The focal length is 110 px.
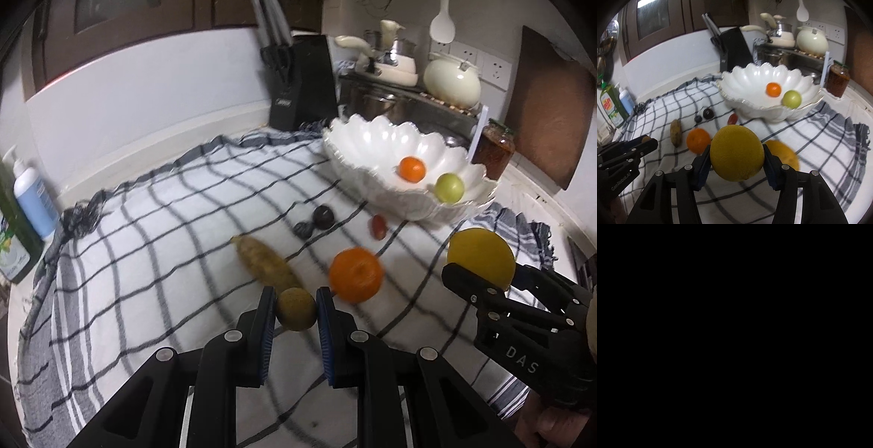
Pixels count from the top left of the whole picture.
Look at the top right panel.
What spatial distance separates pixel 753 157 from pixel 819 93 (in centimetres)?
24.5

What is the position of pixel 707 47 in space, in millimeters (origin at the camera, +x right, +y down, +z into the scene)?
(-146, -364, 441)

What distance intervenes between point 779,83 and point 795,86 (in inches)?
2.38

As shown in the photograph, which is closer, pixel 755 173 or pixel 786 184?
pixel 786 184

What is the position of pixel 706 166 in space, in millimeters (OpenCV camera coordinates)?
(-26, 42, 84)

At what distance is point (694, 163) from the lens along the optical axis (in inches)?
3.09

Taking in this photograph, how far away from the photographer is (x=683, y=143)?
0.697 ft

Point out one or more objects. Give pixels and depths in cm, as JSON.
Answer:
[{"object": "yellow citrus", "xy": [737, 153], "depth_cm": 8.6}]

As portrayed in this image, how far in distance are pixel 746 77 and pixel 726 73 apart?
0.265ft

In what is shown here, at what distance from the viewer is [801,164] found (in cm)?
15.2

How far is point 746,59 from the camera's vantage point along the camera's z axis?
1.525ft

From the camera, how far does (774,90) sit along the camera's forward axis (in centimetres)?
27.7

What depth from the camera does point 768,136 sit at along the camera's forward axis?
209 millimetres

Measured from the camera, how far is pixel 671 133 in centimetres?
20.4

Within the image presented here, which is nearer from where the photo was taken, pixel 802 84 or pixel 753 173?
pixel 753 173

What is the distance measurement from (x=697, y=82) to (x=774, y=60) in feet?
1.27

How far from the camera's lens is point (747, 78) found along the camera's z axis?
361 millimetres

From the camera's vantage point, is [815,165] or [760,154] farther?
[815,165]
